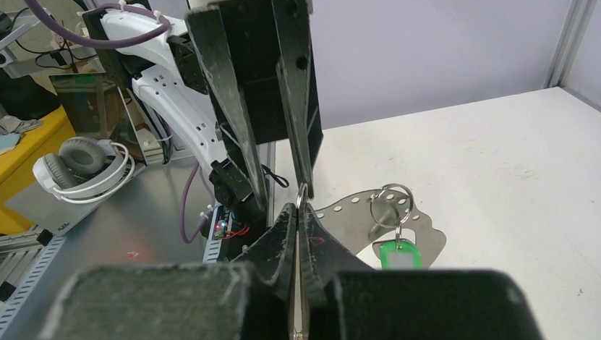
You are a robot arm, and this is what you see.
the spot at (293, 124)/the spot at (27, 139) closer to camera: the spot at (293, 124)
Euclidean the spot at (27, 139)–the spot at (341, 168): 253.9 cm
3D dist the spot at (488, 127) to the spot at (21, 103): 310.8 cm
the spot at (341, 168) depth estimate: 66.5 cm
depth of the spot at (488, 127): 67.8 cm
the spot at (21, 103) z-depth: 239.0 cm
